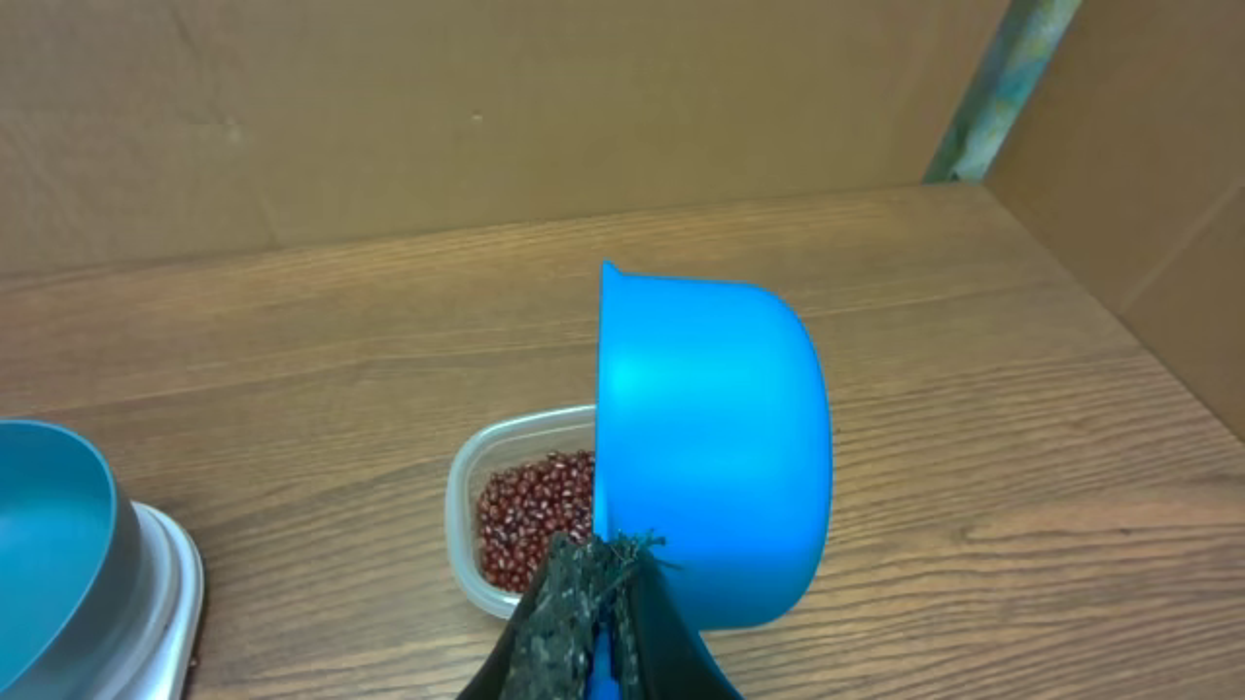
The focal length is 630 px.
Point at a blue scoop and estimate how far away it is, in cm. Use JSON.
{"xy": [714, 467], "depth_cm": 10.1}
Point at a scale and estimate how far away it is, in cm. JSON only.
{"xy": [144, 669], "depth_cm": 32.1}
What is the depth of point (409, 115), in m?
0.511
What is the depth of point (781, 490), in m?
0.101
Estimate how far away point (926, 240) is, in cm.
61.7
